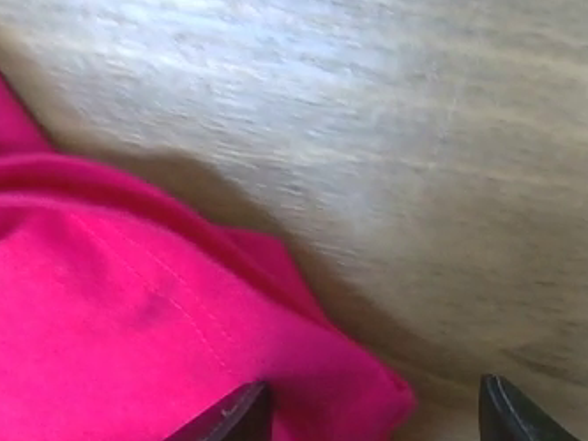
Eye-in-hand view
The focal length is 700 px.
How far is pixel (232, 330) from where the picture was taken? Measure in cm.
15.5 cm
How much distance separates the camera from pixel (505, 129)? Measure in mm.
137 mm
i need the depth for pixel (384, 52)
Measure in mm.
142 mm
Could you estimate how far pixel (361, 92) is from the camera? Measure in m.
0.145 m
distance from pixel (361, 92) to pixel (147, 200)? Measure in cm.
4.9 cm
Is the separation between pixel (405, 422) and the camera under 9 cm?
nope
